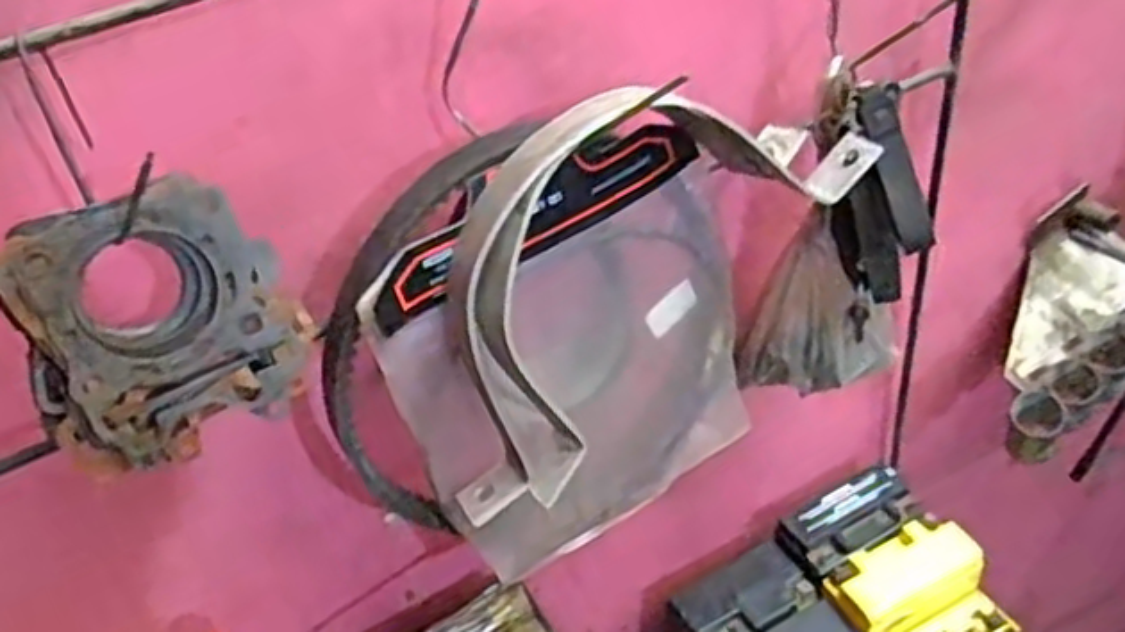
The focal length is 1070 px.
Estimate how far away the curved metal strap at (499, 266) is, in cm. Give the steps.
Endpoints: (849, 135), (476, 527)
Real span ≈ 29.7 cm
Span in pixels = √((849 - 476)² + (527 - 135)²) = 541 px
Depth = focal length × real span / span in pixels = 1070 × 29.7 / 541 = 58.7 cm
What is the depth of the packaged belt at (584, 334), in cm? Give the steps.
Endpoints: (520, 123), (520, 579)
Real span ≈ 26.3 cm
Span in pixels = 579 - 123 = 456 px
Depth = focal length × real span / span in pixels = 1070 × 26.3 / 456 = 61.7 cm
